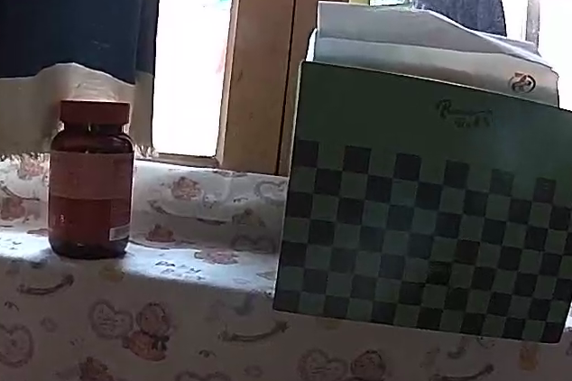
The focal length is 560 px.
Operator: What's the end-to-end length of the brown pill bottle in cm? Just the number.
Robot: 10.3
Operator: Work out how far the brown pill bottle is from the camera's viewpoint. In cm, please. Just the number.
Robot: 34.5
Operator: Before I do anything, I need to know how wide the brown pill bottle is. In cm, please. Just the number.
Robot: 5.4
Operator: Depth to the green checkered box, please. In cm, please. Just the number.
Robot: 27.0
